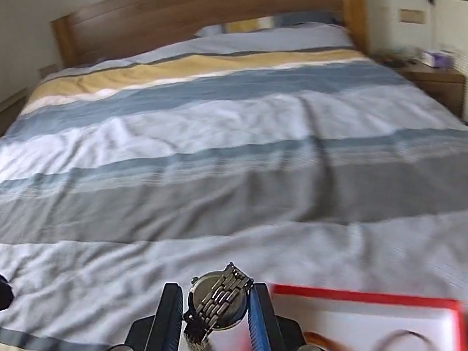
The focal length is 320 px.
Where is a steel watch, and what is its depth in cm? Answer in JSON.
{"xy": [219, 302], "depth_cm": 11.5}
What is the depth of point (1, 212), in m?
0.62
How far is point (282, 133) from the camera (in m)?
0.65
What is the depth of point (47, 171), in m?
0.75
